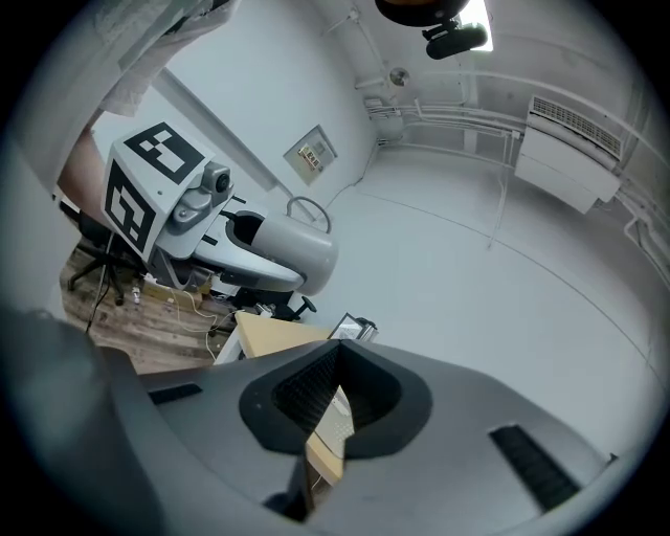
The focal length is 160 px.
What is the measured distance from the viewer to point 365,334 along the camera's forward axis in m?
0.923

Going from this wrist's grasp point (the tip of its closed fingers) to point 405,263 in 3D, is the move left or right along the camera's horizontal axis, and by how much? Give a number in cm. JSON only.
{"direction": "right", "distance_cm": 58.4}

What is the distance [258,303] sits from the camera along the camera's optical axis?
1.102m

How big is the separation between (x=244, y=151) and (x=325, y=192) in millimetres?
953

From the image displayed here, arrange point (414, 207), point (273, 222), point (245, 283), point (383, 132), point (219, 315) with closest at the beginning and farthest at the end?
point (245, 283), point (273, 222), point (219, 315), point (414, 207), point (383, 132)

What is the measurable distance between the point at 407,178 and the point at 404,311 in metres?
1.436

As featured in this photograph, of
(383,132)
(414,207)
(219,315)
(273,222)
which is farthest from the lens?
(383,132)

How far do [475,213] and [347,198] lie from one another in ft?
4.638

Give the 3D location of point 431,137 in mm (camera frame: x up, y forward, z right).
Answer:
(1496, 1390, 1121)

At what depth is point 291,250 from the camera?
0.516ft

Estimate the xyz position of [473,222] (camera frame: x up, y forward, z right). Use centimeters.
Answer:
(36.2, 107.4, 116.8)

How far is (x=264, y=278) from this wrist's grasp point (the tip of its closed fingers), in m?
0.075

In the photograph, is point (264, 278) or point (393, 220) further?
point (393, 220)

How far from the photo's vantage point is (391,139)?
5.639ft

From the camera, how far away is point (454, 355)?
0.832m

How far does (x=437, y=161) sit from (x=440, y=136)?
0.309 meters

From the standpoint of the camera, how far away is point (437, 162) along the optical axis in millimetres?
1447

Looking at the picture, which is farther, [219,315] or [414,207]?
[414,207]

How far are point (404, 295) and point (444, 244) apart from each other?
54.2 centimetres

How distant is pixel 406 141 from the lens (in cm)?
161.7

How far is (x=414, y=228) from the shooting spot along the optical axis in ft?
4.370

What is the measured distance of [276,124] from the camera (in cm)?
106.3

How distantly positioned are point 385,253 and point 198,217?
1390 mm

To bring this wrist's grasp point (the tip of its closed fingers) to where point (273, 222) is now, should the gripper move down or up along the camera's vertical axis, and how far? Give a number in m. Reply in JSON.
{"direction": "up", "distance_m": 0.098}

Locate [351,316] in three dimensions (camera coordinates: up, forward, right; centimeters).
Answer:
(-28.4, 84.1, 8.2)

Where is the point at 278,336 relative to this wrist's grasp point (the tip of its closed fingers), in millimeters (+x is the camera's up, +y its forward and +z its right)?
(-212, 431, -205)

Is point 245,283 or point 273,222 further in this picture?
point 273,222
